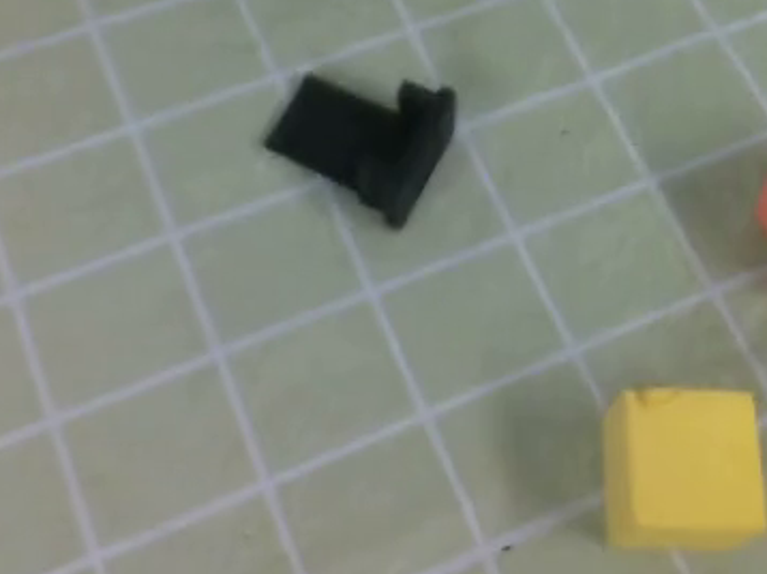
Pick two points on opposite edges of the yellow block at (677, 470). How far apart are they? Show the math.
Physical size ≈ 4.3 cm
Edges: (603, 470), (761, 470)
Size in pixels = 761 − 603 = 158 px
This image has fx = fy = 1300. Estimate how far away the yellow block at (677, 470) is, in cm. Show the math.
Depth = focal length × physical size / size in pixels = 1300 × 4.3 / 158 = 35.4 cm
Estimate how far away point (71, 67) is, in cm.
42.3
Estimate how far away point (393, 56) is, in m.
0.430
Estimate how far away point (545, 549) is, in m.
0.360
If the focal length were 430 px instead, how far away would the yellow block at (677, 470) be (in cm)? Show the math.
Depth = focal length × physical size / size in pixels = 430 × 4.3 / 158 = 11.7 cm
